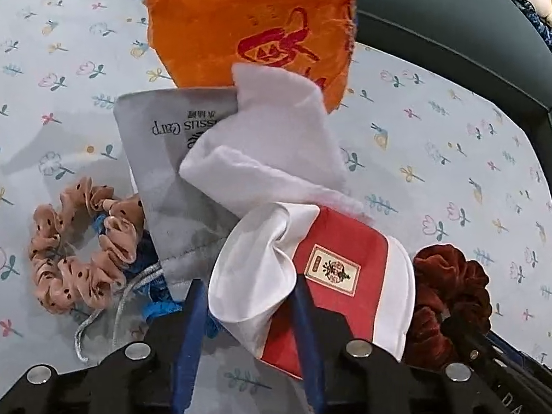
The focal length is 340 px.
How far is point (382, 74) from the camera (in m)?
0.27
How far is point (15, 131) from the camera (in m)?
0.19
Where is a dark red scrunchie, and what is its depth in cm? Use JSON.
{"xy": [450, 282], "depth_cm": 16.4}
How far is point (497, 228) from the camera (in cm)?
21.9
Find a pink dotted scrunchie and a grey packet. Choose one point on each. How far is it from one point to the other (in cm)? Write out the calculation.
Pink dotted scrunchie: at (64, 282), depth: about 13.5 cm
Grey packet: at (162, 124), depth: about 13.8 cm
Difference across the image: about 8.4 cm
Depth difference = 13.8 - 13.5 = 0.3 cm
Distance = sqrt(difference across the image^2 + depth difference^2) = sqrt(8.4^2 + 0.3^2) = 8.4 cm
